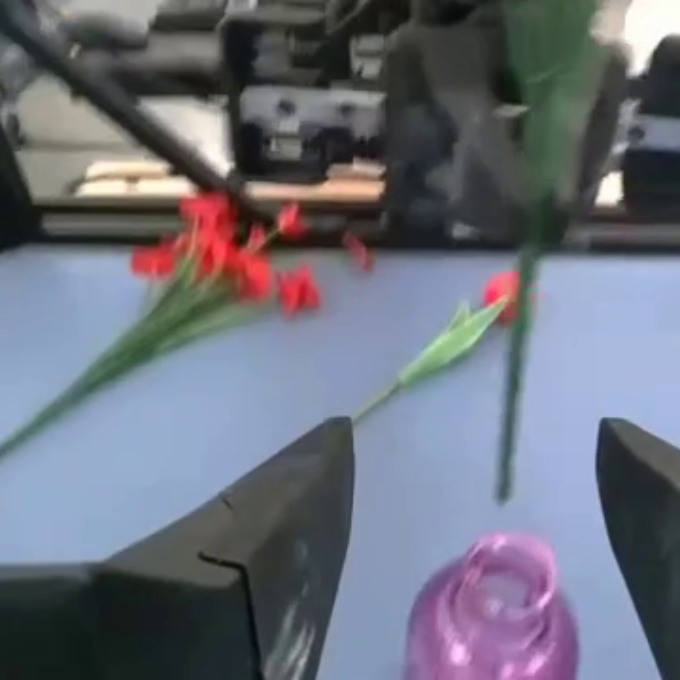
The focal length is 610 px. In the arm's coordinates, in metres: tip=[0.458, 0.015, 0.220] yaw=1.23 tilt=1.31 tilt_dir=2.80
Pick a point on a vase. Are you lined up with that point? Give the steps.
Vase: at (484, 614)
Where the gripper would land, going straight down: below the image
Offset right in the image ≈ 0.012 m
Offset up in the image ≈ 0.026 m
Image right, in the arm's axes = (cos(yaw), sin(yaw)) = (cos(1.23), sin(1.23)) = (0.334, 0.942)
Image up, in the arm's axes = (-sin(yaw), cos(yaw)) = (-0.942, 0.334)
Move = offset right * image right + offset up * image up = 0.012 * (0.334, 0.942) + 0.026 * (-0.942, 0.334) = (-0.020, 0.020) m
New position = tip + move = (0.458, 0.015) + (-0.020, 0.020) = (0.438, 0.035) m
Distance to move = sqrt((-0.020)^2 + 0.020^2) = 0.028 m
Lined up (within 0.02 m)? 0.028 >= 0.02, so no
